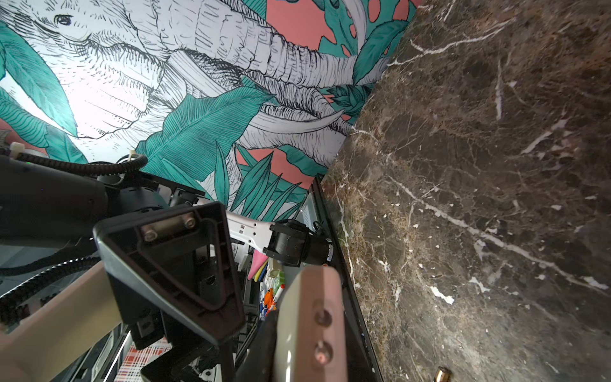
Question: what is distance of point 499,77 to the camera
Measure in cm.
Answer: About 27.2 cm from the camera.

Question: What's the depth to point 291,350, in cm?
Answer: I'd say 6.0 cm.

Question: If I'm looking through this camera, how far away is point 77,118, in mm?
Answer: The camera is 593 mm from point 77,118.

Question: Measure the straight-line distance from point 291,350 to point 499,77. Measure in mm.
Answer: I'd say 378 mm.

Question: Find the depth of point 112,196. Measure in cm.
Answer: Somewhere near 18.7 cm.

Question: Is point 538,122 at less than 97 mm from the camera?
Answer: No

